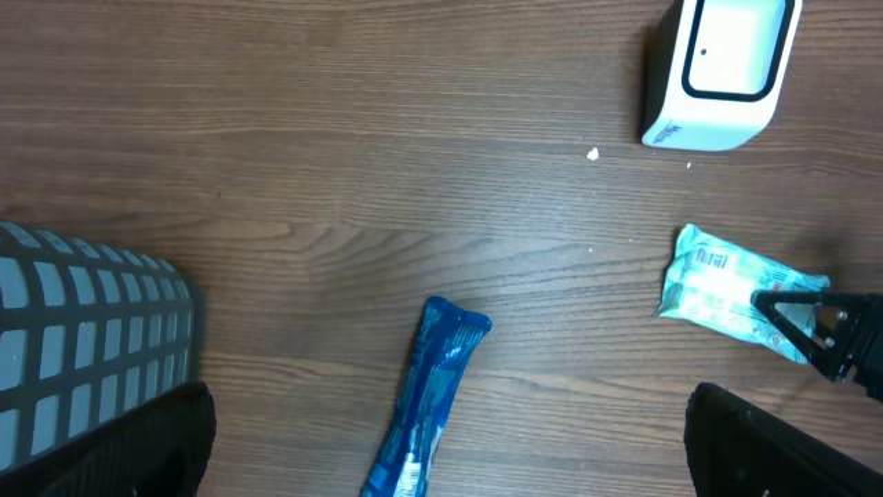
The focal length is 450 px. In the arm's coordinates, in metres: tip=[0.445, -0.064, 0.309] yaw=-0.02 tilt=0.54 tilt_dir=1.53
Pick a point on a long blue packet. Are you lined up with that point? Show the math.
Long blue packet: at (455, 329)
Going straight down, the gripper lands at: (437, 319)
Error right in the picture ≈ 0.015 m
Error up in the picture ≈ -0.007 m
Picture right, in the arm's axes = (cos(yaw), sin(yaw)) = (cos(-0.02), sin(-0.02)) = (1.000, -0.020)
Picture up, in the arm's axes = (-sin(yaw), cos(yaw)) = (0.020, 1.000)
Move = error right × picture right + error up × picture up = 0.015 × (1.000, -0.020) + (-0.007) × (0.020, 1.000) = (0.015, -0.007) m
Target = tip + move = (0.445, -0.064) + (0.015, -0.007) = (0.460, -0.071) m
Length of the move = √(0.015² + (-0.007)²) = 0.017 m
Lined up (within 0.02 m)? 0.017 < 0.02, so yes
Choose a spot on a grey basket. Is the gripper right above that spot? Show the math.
Grey basket: at (100, 304)
Going straight down, the gripper lands at: (437, 319)
Error right in the picture ≈ -0.196 m
Error up in the picture ≈ 0.015 m
Picture right, in the arm's axes = (cos(yaw), sin(yaw)) = (cos(-0.02), sin(-0.02)) = (1.000, -0.020)
Picture up, in the arm's axes = (-sin(yaw), cos(yaw)) = (0.020, 1.000)
Move = error right × picture right + error up × picture up = -0.196 × (1.000, -0.020) + 0.015 × (0.020, 1.000) = (-0.196, 0.019) m
Target = tip + move = (0.445, -0.064) + (-0.196, 0.019) = (0.249, -0.045) m
Length of the move = √((-0.196)² + 0.019²) = 0.197 m
Lined up (within 0.02 m)? 0.197 ≥ 0.02, so no
